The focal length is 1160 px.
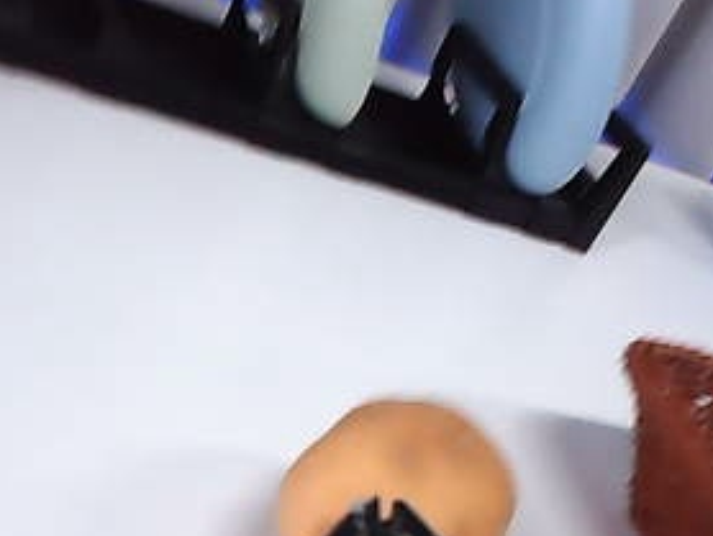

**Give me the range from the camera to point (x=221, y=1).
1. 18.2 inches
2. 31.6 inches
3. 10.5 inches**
2

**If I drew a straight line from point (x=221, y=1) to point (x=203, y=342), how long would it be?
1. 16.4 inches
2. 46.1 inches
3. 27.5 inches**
1

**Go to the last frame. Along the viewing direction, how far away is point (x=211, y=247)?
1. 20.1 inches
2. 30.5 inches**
1

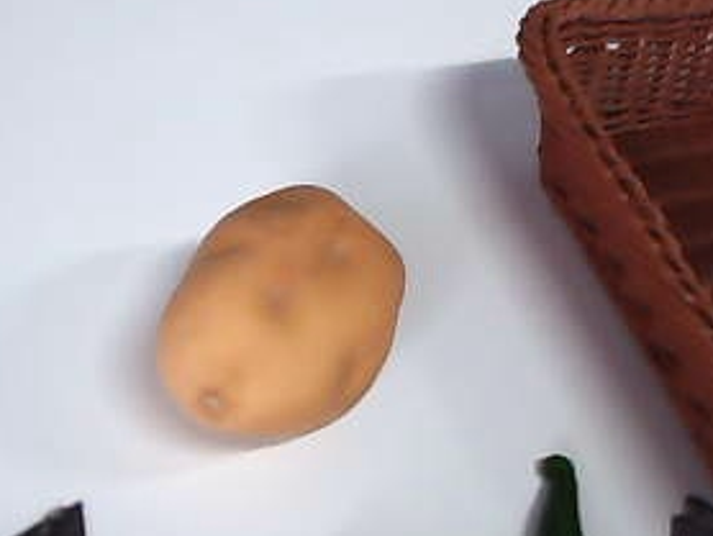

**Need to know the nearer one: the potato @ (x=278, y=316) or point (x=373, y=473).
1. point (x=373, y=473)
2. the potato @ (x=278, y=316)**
2

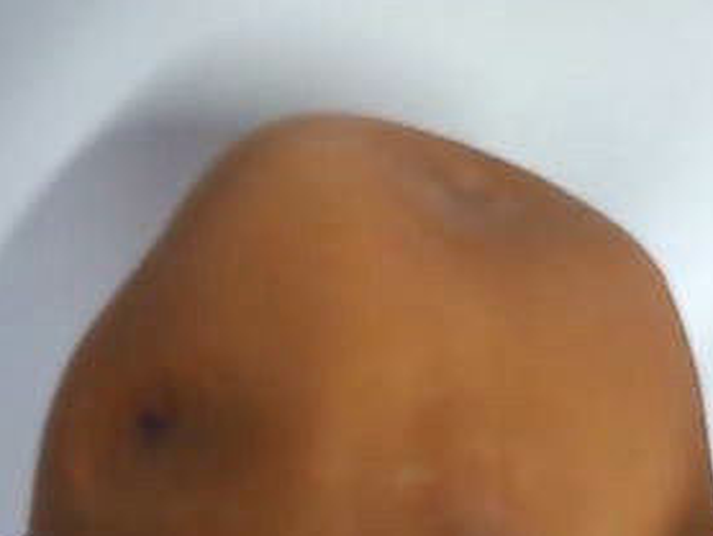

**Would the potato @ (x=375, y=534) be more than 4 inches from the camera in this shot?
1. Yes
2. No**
2

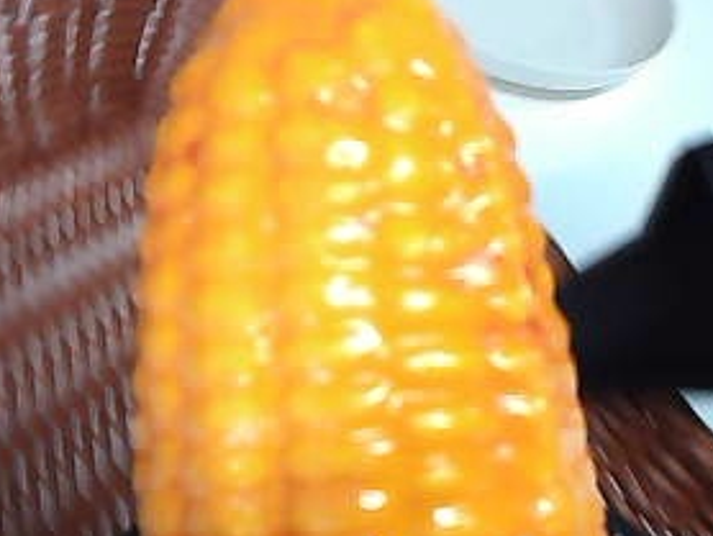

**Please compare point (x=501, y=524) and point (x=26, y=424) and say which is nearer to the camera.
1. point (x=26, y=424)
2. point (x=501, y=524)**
2

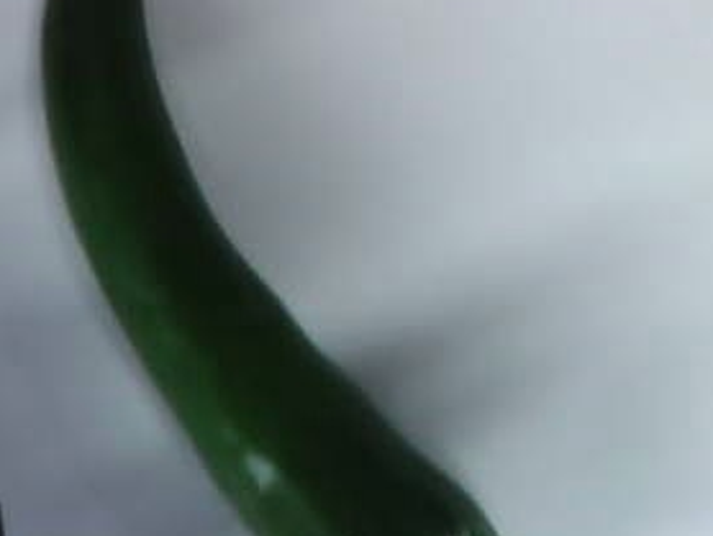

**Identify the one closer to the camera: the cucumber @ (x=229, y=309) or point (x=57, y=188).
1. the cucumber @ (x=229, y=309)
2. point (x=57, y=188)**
1

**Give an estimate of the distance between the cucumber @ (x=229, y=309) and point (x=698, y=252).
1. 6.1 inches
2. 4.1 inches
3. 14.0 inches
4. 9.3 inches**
2

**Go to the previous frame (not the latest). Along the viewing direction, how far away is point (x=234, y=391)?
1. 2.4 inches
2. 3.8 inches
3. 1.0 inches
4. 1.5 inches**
2

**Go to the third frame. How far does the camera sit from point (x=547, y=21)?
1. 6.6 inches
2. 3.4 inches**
1

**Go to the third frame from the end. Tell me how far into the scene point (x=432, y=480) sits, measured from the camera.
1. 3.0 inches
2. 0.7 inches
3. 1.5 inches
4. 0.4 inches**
1

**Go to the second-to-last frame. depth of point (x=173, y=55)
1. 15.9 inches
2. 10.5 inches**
1

